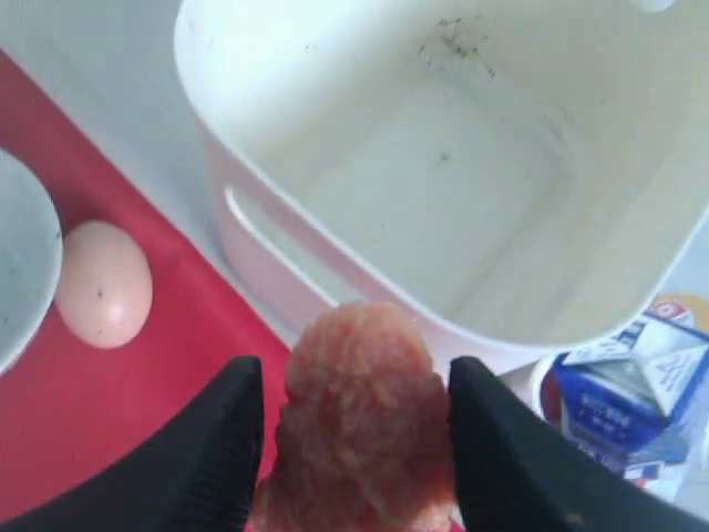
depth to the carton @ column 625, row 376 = 19.9 cm
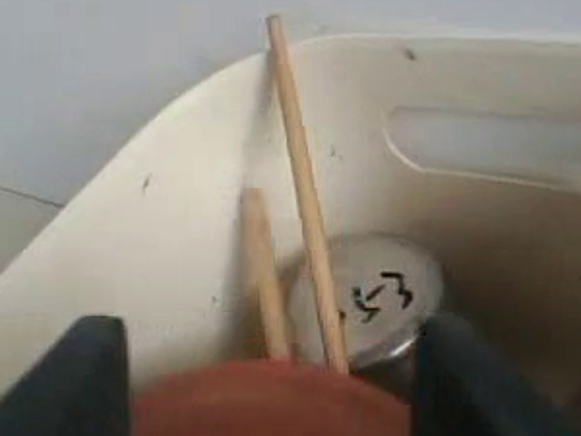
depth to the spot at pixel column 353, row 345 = 27.5 cm
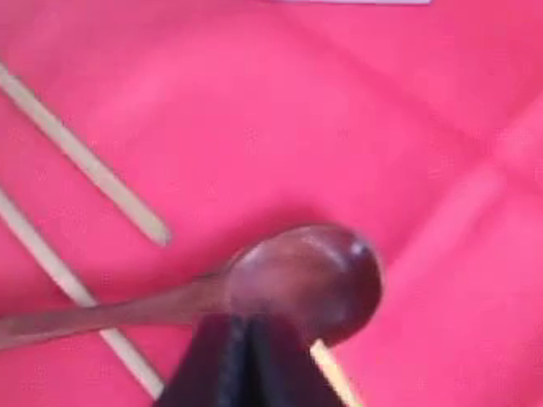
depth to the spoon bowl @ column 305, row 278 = 25.7 cm
